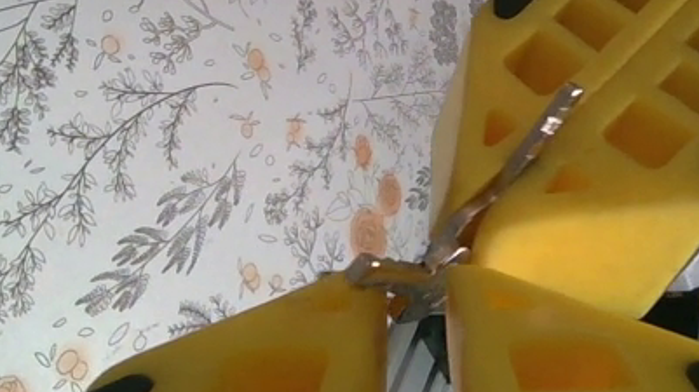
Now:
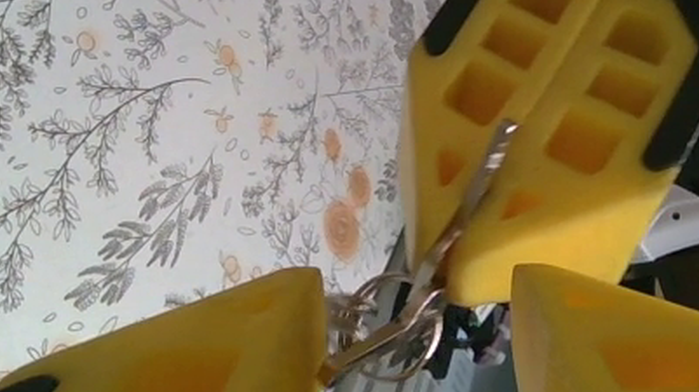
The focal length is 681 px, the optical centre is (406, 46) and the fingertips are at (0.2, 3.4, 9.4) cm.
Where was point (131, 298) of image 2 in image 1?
[144, 305]
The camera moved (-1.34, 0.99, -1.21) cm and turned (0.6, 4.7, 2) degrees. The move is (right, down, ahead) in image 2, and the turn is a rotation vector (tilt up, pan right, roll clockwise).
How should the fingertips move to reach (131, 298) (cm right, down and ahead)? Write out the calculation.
Match in image 1: (144, 305)
Lens distortion: small
Corrected for the turn = (144, 305) rotated by (-0.6, -4.7, -2) degrees = (86, 333)
Disparity in x = 86 − 131 = -45 px
Pixels from centre = 86 − 406 = -320 px
Depth = (focal length × move right − pixels from centre × move ahead) / disparity = (681 × (-1.34) − (-320) × (-1.21)) / (-45) = (-912.54 − 387.2) / (-45) = -1299.74 / (-45) = 28.9 cm
Right of the camera ≈ -11.8 cm
Down from the camera ≈ 10.8 cm
From the fingertips = (right, down, depth) − fingertips = (-11.8, 10.8, 28.9) − (0.2, 3.4, 9.4) = (-12.0, 7.4, 19.5) cm
Would the fingertips close on that exact spot? no
